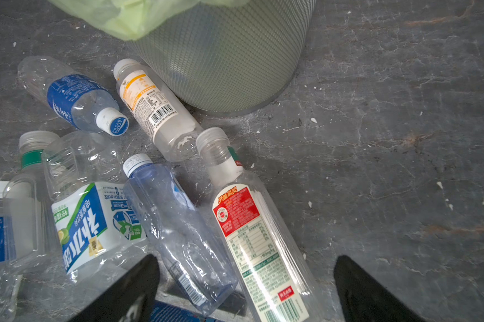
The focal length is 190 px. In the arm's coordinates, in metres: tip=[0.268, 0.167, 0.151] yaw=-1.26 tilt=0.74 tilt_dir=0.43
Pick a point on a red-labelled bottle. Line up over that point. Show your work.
Red-labelled bottle: at (252, 235)
Spot straight below the gripper: (254, 240)
Offset right in the image ≈ -0.002 m
Offset up in the image ≈ 0.004 m
Image right, in the arm's axes = (cos(yaw), sin(yaw)) = (cos(-1.26), sin(-1.26)) = (0.306, -0.952)
Image up, in the arm's axes = (-sin(yaw), cos(yaw)) = (0.952, 0.306)
Move = offset right · image right + offset up · image up = -0.002 · (0.306, -0.952) + 0.004 · (0.952, 0.306) = (0.003, 0.003) m
New position = tip + move = (0.268, 0.167) + (0.003, 0.003) = (0.271, 0.170) m
Length of the move = √(0.003² + 0.003²) = 0.004 m
Lined up before the move (within 0.02 m)? 0.004 < 0.02, so yes
